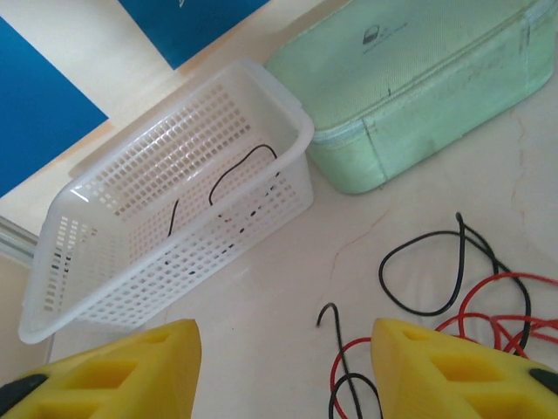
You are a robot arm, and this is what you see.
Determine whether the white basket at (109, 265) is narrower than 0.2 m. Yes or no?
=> no
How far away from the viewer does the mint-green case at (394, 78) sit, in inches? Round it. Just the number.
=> 12
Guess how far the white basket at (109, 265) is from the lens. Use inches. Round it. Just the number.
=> 18
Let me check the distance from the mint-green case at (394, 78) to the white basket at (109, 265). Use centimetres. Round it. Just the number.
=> 42
